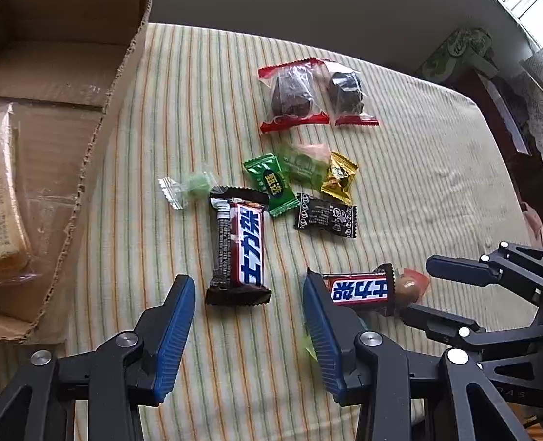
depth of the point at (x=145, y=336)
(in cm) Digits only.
8
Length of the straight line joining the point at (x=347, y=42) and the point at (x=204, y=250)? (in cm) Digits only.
81
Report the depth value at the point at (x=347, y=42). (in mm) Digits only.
740
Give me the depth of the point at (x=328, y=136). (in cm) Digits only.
27
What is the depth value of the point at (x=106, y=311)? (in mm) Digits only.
154
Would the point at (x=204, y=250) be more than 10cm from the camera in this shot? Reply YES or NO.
YES.
